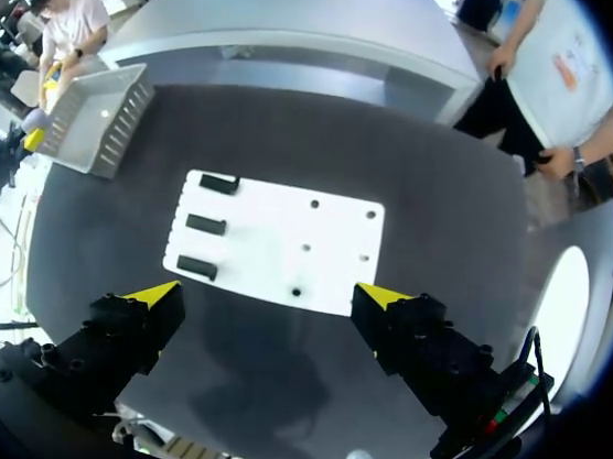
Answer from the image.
1. Quick one: depth of the board near column 280, row 240?
(A) 0.631 m
(B) 0.307 m
(C) 0.149 m
B
2. is the board near column 280, row 240 thinner than 0.07 m across
(A) Yes
(B) No
B
3. what's the real distance the box near column 97, row 120 to the board near column 280, row 240
(A) 0.525 m
(B) 0.883 m
A
